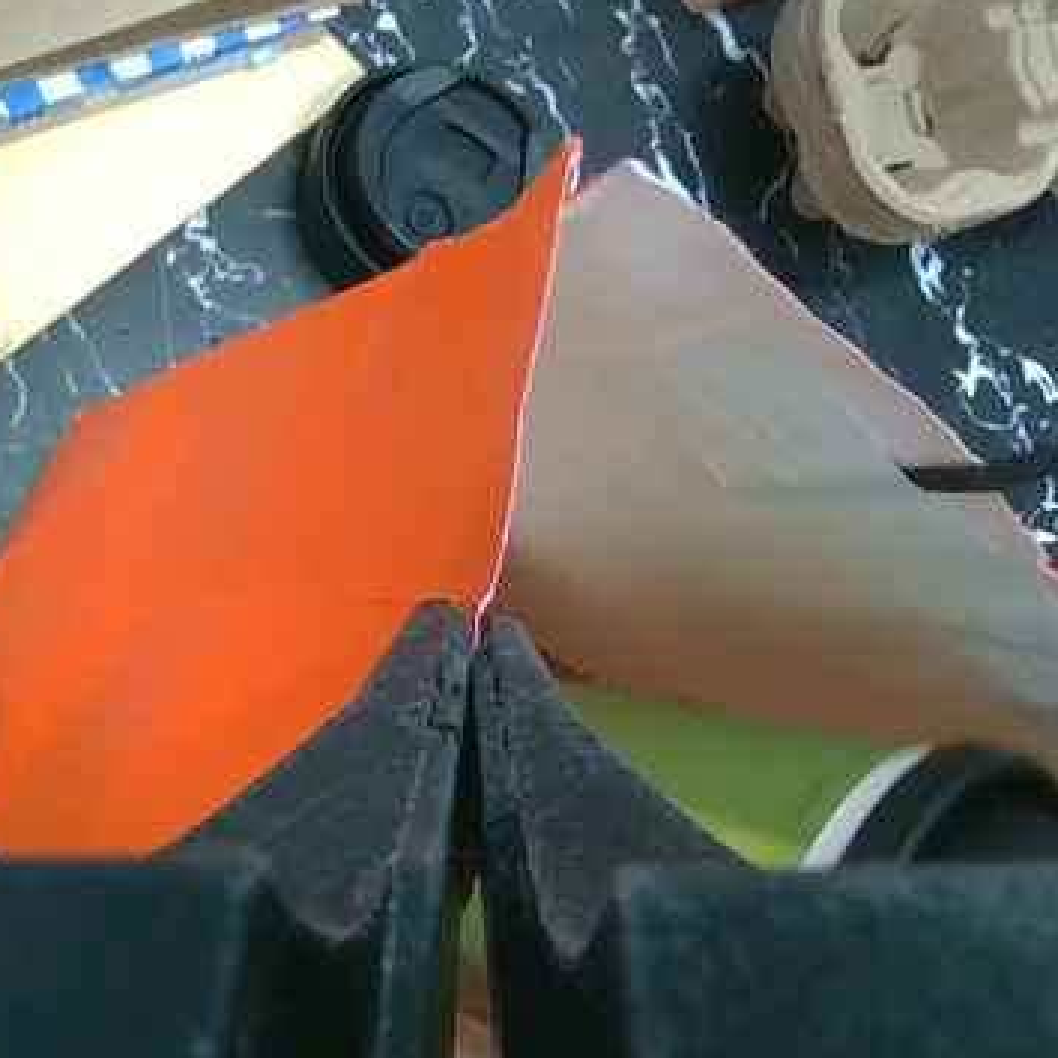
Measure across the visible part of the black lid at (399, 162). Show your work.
True span ≈ 8.5 cm
Endpoints: (299, 213), (521, 102)
Apparent span = √((521 - 299)² + (213 - 102)²) = 248 px
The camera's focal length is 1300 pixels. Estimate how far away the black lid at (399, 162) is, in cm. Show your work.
Distance = focal length × true span / apparent span = 1300 × 8.5 / 248 = 44.6 cm
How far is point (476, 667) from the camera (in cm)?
12.6
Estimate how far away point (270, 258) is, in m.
0.445
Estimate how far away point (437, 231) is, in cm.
42.9
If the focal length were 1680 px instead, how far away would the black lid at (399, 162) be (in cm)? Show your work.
Distance = focal length × true span / apparent span = 1680 × 8.5 / 248 = 57.6 cm
